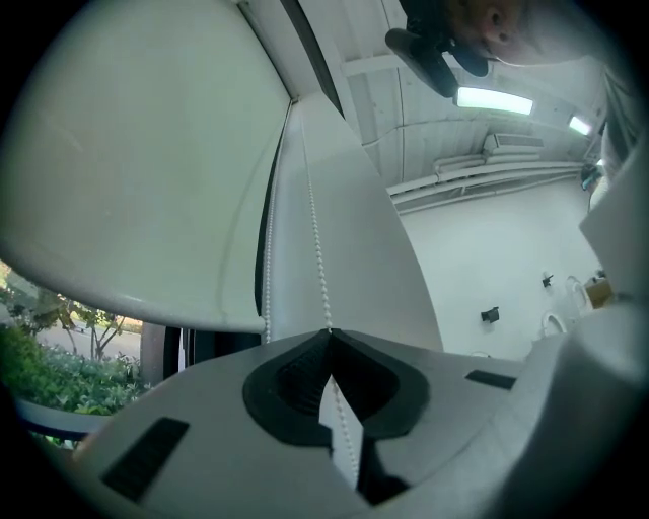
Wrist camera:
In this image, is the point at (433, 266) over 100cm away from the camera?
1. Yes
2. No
1
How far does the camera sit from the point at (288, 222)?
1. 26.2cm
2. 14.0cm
1
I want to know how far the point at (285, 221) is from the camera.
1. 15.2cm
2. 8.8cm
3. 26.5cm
3
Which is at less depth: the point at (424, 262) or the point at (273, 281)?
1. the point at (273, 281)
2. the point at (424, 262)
1
